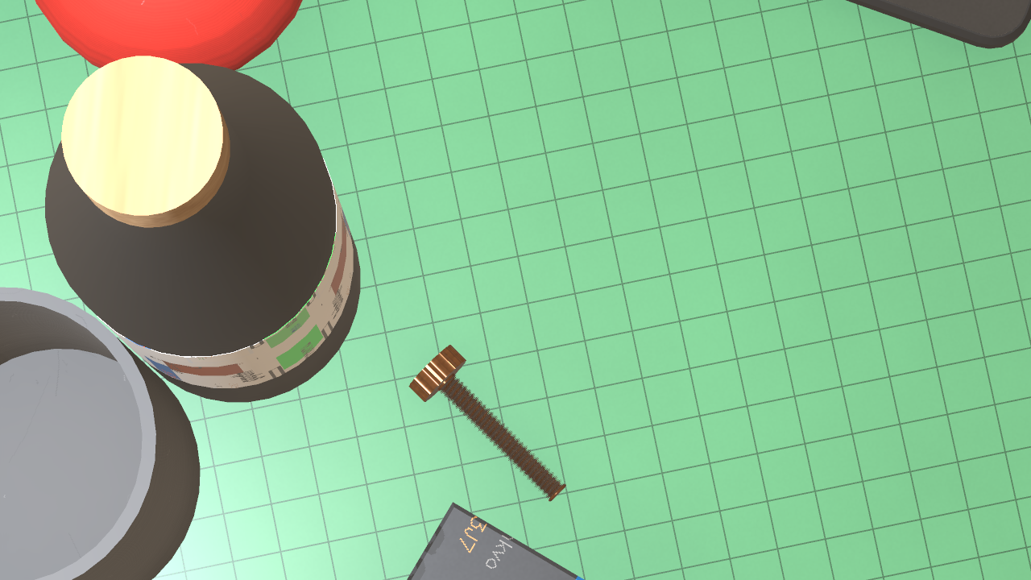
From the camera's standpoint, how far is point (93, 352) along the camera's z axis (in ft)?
3.064

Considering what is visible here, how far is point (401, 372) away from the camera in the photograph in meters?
0.939

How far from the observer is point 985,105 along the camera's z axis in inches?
37.22

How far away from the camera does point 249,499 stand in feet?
3.068

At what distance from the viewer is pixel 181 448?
0.889 m

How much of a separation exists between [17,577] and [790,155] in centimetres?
21.5

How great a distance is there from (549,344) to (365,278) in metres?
0.048

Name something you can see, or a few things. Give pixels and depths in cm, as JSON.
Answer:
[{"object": "bolt", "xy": [446, 383], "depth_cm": 92.9}]

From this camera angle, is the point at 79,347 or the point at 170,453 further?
the point at 79,347

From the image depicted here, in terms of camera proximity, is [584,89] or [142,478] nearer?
[142,478]

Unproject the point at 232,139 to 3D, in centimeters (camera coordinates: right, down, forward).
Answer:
(-5.5, -2.9, 74.2)

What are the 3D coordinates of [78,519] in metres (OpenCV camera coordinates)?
(-0.106, 0.056, 0.931)

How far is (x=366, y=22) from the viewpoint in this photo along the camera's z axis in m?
0.949

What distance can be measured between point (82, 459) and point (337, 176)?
93 millimetres

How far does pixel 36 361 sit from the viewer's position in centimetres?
93.5

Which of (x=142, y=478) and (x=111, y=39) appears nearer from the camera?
(x=142, y=478)

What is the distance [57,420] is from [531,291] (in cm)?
12.0

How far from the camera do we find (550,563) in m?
0.761
